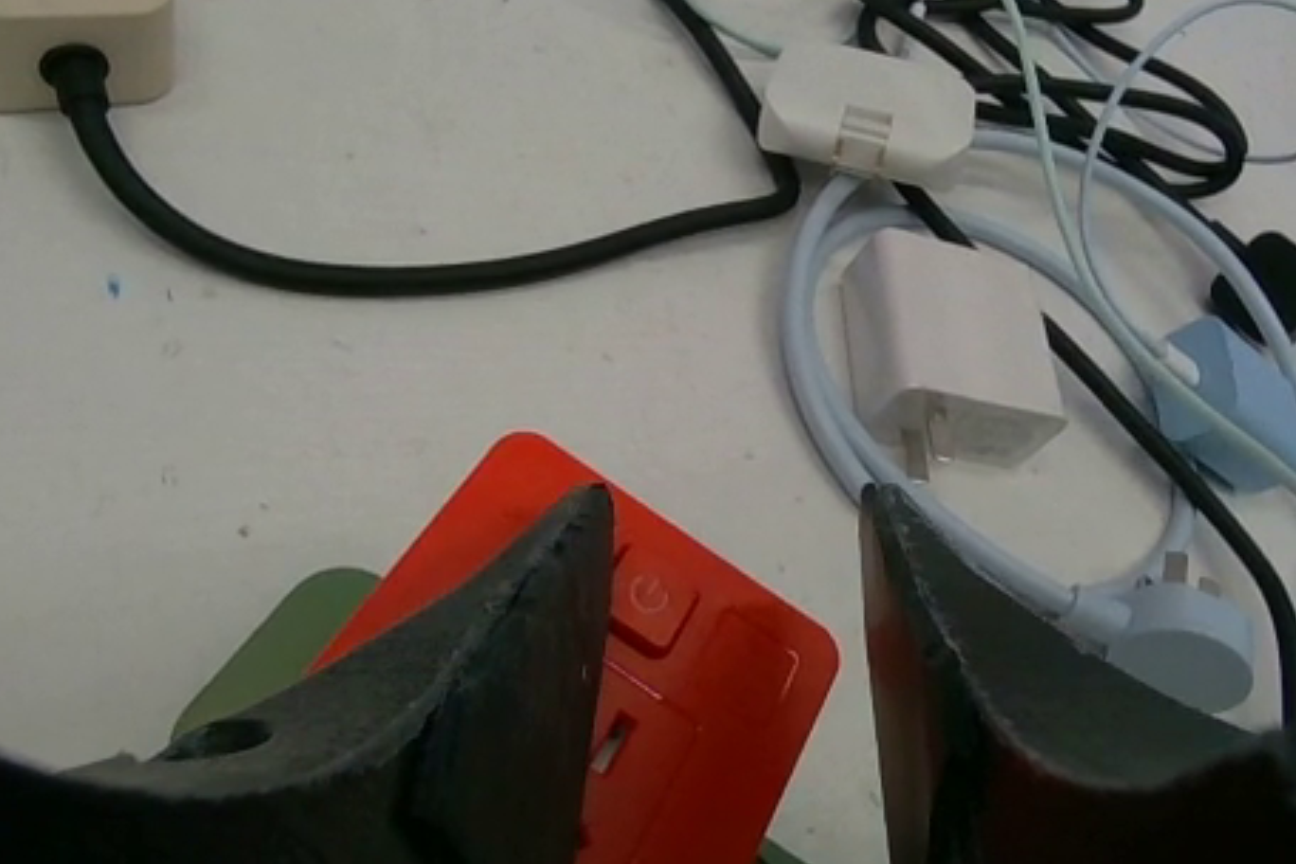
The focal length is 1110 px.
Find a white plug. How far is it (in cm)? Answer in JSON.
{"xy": [950, 370], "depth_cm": 29.5}
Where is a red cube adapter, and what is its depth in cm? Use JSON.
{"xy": [717, 677], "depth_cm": 14.8}
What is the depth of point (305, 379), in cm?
24.3
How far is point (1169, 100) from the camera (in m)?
0.422
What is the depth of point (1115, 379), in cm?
36.8
